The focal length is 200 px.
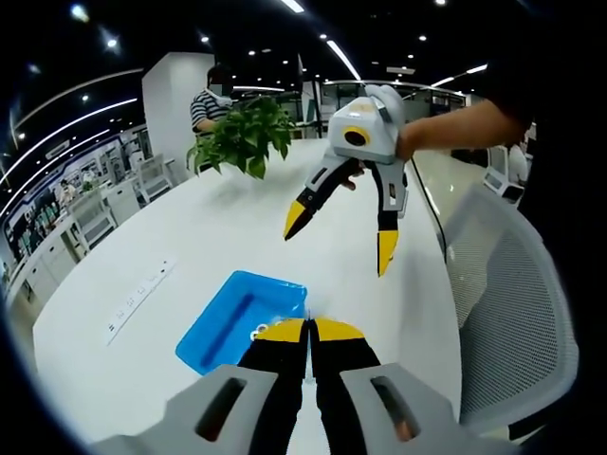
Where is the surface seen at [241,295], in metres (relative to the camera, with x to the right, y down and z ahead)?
(-0.107, 0.108, 0.299)

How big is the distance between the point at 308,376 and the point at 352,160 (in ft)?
0.892

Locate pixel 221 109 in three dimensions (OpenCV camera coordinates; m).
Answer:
(-0.658, -0.906, 1.231)

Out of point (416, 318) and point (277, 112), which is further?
point (277, 112)

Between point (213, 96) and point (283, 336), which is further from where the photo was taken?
point (213, 96)

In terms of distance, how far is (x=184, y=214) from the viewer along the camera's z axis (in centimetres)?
61.6

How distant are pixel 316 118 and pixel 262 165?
1.499 metres

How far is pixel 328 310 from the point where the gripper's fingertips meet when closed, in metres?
0.182

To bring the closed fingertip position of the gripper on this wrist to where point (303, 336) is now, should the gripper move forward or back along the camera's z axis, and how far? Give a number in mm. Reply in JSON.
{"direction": "back", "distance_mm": 22}

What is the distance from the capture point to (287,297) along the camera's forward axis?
27.9 centimetres

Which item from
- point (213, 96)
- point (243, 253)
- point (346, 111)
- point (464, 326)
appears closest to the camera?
point (346, 111)

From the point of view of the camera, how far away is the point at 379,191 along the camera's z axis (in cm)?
21.5

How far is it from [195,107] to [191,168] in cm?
100.0

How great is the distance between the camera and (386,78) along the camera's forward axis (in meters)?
4.057

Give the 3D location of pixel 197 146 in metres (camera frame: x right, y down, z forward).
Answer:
(-0.378, -0.282, 0.574)

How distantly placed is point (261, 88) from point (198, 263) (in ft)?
17.556

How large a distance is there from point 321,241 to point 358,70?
562.2 centimetres

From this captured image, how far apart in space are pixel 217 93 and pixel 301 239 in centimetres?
150.7

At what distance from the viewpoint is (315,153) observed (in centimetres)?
116.5

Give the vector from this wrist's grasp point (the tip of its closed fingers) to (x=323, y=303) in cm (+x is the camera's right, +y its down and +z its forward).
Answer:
(2.1, 5.8, 18.0)

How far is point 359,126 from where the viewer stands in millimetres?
170

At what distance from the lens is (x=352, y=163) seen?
0.233 metres

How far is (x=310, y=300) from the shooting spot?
0.303m

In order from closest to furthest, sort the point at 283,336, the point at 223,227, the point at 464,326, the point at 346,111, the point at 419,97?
the point at 283,336 → the point at 346,111 → the point at 464,326 → the point at 223,227 → the point at 419,97

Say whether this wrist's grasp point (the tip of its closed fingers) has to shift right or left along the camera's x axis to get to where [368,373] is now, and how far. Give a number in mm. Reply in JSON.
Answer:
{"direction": "right", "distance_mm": 17}

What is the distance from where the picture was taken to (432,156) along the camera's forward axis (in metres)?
3.970

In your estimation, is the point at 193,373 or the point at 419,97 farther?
the point at 419,97
